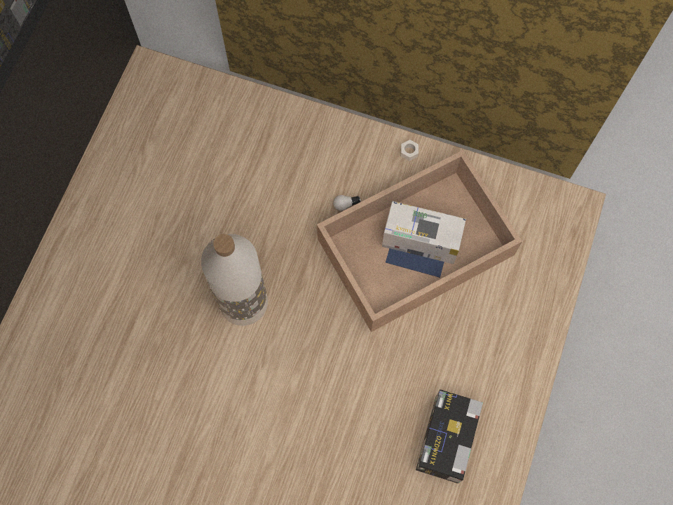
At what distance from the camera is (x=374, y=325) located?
5.161ft

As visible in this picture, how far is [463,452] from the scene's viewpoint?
1.48 m

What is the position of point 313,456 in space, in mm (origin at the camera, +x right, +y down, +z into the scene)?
(-39, 345, 1543)

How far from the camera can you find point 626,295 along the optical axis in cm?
234.5

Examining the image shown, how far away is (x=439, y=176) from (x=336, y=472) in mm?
565

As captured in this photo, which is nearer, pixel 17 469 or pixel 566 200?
pixel 17 469

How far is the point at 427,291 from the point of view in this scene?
5.119ft

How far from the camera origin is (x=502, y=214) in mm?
1607

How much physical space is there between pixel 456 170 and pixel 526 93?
54.1 centimetres

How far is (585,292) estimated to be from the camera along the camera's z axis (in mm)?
2347

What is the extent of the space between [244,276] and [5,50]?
50.84 inches

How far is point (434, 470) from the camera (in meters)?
1.47

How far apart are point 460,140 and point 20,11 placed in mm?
1195

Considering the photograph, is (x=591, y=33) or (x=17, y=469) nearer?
(x=17, y=469)

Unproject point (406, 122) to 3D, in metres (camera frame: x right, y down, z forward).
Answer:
(0.190, -0.353, 2.475)

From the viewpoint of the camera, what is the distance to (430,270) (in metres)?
1.65

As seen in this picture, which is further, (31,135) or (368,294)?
(368,294)

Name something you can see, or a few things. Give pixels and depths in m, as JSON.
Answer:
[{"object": "nut", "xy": [410, 145], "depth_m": 1.723}]
